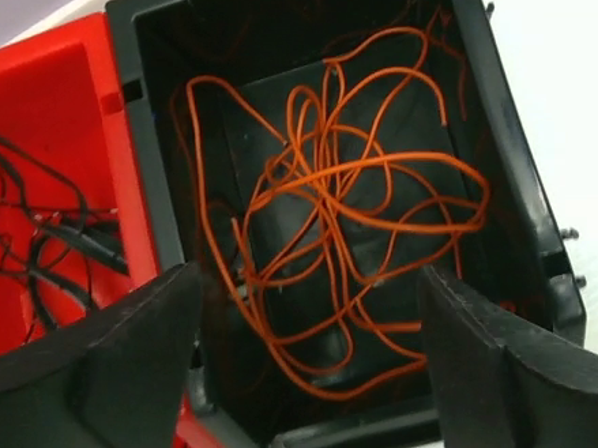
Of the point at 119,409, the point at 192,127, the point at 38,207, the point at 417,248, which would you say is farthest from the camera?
the point at 38,207

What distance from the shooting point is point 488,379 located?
86mm

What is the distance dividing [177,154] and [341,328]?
97 mm

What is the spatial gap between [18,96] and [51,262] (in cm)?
7.8

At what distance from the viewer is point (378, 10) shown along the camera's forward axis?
0.671ft

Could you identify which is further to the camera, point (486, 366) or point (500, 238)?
point (500, 238)

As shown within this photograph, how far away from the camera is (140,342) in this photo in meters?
0.11

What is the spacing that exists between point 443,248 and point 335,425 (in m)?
0.08

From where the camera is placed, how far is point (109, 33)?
18.2cm

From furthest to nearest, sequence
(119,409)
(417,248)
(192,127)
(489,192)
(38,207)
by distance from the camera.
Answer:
(38,207), (417,248), (192,127), (489,192), (119,409)

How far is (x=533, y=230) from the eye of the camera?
0.15 meters

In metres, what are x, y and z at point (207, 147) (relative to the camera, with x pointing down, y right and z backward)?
(-0.030, -0.036, -0.213)

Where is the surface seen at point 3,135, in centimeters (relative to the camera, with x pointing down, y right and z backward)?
(-3.7, -12.2, -22.5)

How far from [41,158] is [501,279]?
0.20 meters

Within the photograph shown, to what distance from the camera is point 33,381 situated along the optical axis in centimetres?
7.3

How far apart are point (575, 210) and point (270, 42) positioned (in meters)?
0.14

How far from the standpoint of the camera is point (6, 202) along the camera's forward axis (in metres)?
0.24

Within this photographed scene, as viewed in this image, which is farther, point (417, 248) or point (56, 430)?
point (417, 248)

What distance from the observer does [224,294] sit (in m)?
0.19

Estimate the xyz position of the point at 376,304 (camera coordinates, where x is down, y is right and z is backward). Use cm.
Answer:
(3.4, 3.3, -22.4)

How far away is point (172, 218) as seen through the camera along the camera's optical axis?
0.17 meters

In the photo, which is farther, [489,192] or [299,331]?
[299,331]

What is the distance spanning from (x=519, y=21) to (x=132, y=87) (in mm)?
167
